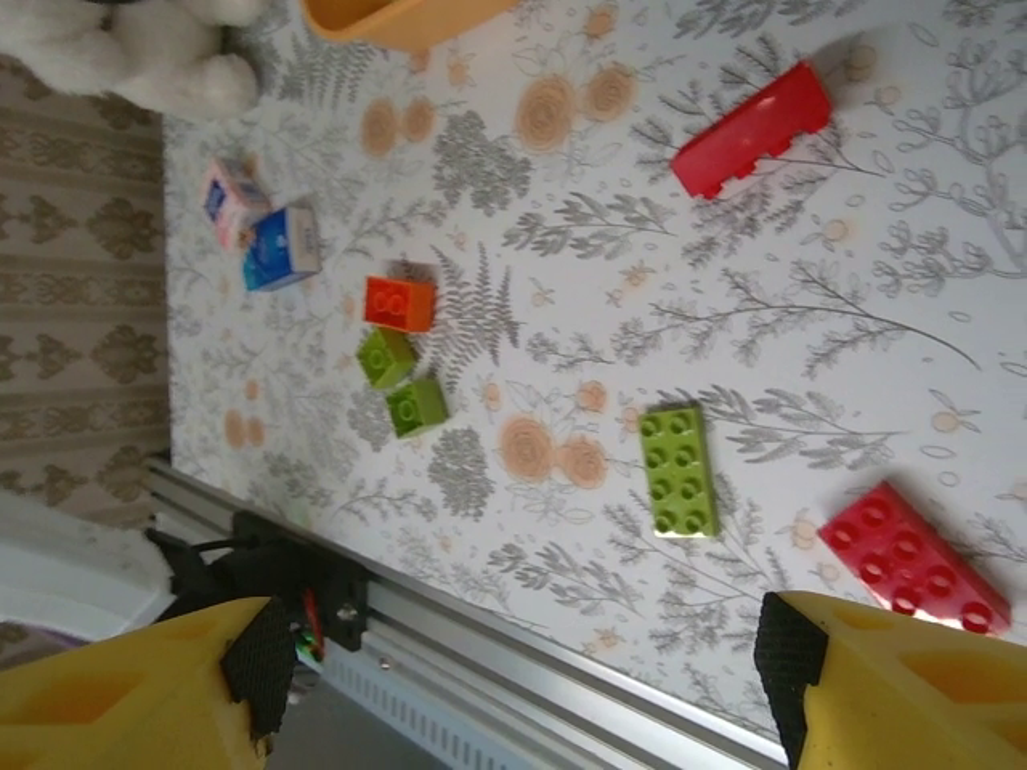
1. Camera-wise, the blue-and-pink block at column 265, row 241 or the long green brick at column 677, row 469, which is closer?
the long green brick
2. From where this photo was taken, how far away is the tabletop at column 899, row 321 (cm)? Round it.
roughly 25 centimeters
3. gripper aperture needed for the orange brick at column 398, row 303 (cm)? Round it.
roughly 3 centimeters
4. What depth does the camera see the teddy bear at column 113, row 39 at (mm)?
roughly 455 millimeters
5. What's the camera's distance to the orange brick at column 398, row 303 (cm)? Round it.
roughly 41 centimeters
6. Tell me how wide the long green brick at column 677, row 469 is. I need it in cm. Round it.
roughly 3 centimeters
